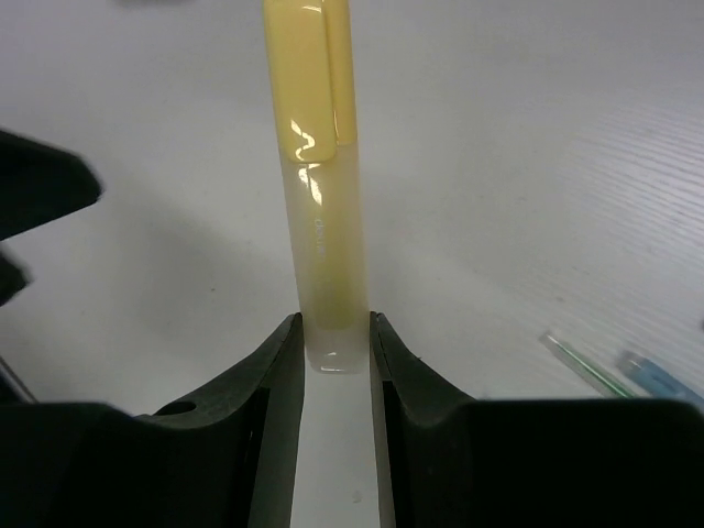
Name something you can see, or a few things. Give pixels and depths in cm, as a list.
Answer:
- yellow highlighter (318, 197): 12.8 cm

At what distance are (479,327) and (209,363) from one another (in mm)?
204

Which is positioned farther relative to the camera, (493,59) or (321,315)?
(493,59)

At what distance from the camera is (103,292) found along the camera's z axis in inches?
15.23

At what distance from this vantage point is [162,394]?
1.155 ft

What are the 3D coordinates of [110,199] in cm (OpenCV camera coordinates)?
(-21.7, -6.0, 38.5)

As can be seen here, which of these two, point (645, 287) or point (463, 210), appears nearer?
point (645, 287)

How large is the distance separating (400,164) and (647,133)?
0.413ft

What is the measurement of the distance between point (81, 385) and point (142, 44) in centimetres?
31.1

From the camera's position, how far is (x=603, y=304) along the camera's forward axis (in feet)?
0.702

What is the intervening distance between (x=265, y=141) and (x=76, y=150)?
0.225 meters

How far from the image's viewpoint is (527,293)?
230 mm

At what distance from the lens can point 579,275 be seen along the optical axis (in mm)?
219

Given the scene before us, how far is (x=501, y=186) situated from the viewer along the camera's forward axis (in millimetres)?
236

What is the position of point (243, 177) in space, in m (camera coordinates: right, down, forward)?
(-0.081, -0.065, 0.317)

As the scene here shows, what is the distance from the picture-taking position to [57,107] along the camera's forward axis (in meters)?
0.423

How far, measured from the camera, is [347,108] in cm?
11.9

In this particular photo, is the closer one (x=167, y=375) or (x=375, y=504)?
(x=375, y=504)
